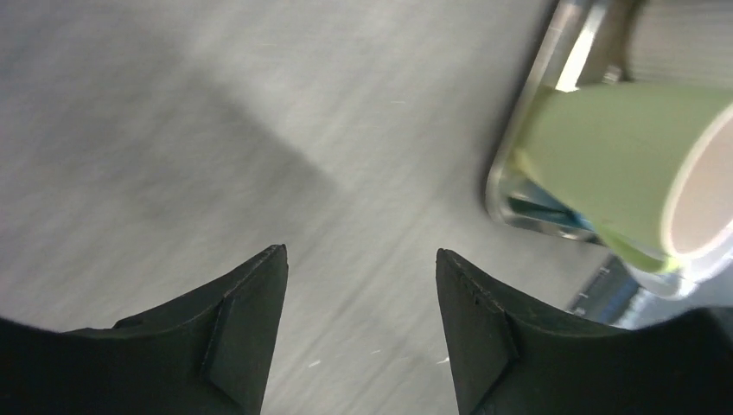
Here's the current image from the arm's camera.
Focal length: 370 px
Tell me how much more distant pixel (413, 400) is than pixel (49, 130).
Approx. 6.6 inches.
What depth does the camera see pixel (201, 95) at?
Approx. 6.1 inches.
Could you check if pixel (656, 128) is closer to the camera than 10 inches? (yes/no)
Yes.
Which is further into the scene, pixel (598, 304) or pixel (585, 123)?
Pixel (598, 304).
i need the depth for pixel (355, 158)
Approx. 7.8 inches.
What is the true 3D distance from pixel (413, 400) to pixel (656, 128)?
Approx. 10.0 inches.
